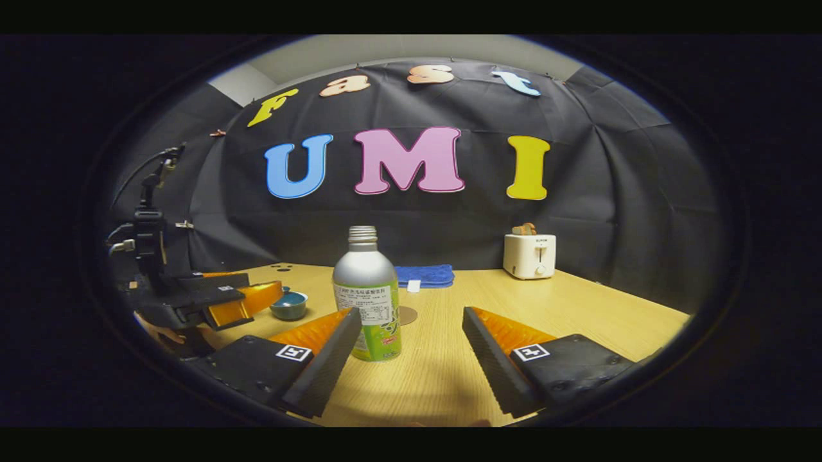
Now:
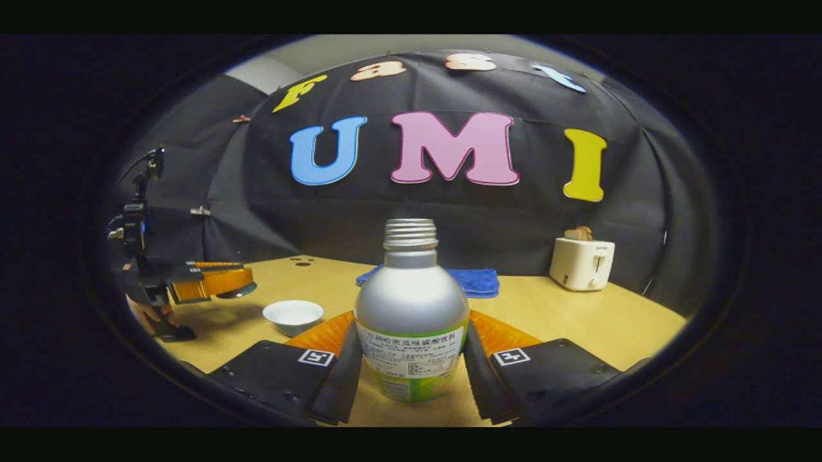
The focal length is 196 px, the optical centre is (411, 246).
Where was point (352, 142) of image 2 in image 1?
[321, 158]
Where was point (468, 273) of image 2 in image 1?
[426, 268]
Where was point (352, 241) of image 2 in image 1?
[324, 247]
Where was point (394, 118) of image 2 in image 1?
[356, 136]
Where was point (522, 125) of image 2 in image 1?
[469, 136]
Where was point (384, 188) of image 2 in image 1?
[349, 199]
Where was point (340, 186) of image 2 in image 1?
[311, 199]
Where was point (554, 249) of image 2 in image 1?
[504, 244]
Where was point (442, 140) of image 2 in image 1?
[398, 155]
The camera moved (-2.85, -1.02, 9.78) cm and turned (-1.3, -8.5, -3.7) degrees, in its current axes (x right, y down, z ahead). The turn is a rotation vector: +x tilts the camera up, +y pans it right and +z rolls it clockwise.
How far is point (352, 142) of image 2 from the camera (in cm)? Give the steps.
Match in image 1: (321, 158)
Lens distortion: too large to triangulate
Depth by eye ≈ 55.2 cm
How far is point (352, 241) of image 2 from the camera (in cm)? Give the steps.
Match in image 1: (324, 247)
Lens distortion: small
Corrected for the turn = (324, 247) rotated by (1.3, 8.5, 3.7) degrees = (357, 238)
Shift in x = 357 - 352 = 5 px, too small to triangulate
Depth by eye ≈ 65.5 cm
